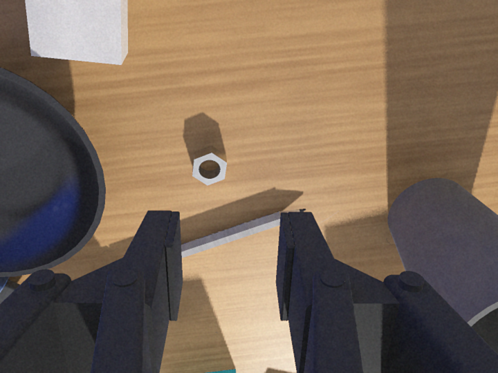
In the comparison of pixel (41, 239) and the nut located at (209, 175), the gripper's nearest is the nut located at (209, 175).
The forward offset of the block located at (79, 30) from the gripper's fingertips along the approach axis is 0.090 m.
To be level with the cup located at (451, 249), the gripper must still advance 0.064 m.
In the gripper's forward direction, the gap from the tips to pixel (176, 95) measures 0.112 m.
